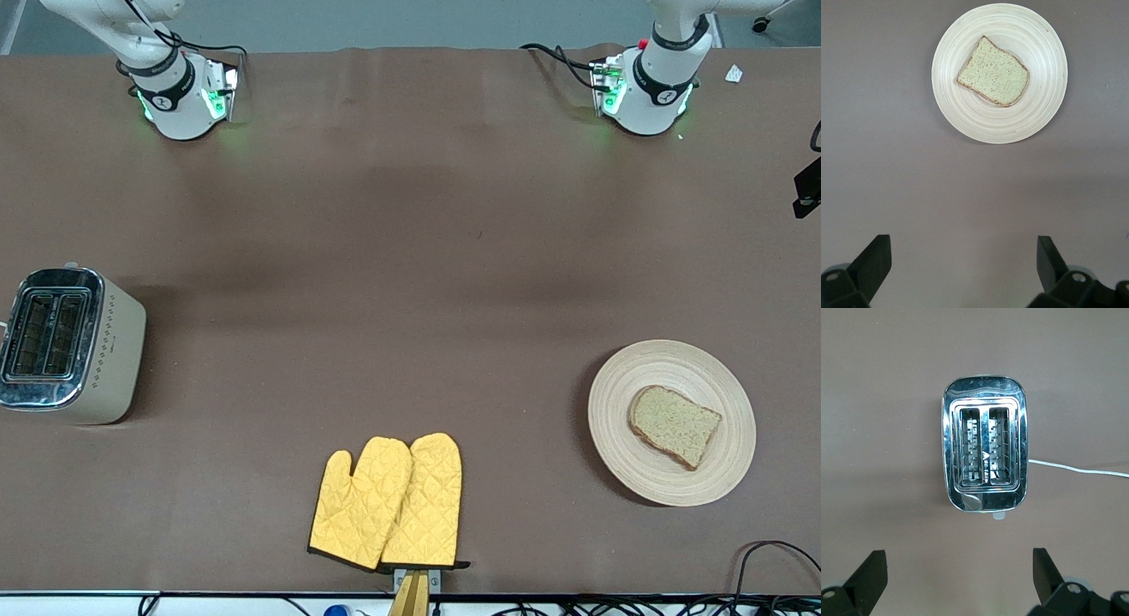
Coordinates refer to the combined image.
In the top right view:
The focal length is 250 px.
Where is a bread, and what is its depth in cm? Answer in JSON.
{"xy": [994, 72], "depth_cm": 55.6}
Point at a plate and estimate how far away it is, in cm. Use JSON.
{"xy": [1045, 96], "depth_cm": 56.2}
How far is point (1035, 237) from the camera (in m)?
0.636
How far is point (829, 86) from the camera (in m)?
0.604
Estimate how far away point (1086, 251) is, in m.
0.636
